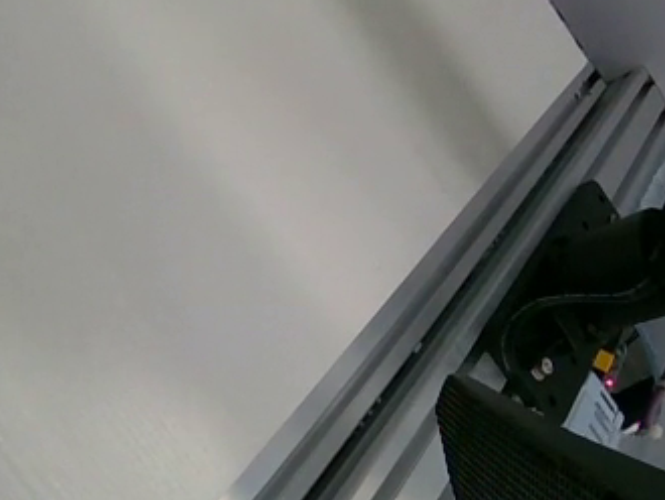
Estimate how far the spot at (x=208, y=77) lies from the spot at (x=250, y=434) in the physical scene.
about 170 mm

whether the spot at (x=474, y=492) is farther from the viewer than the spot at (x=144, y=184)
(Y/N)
N

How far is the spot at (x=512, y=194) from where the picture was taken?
about 534 mm

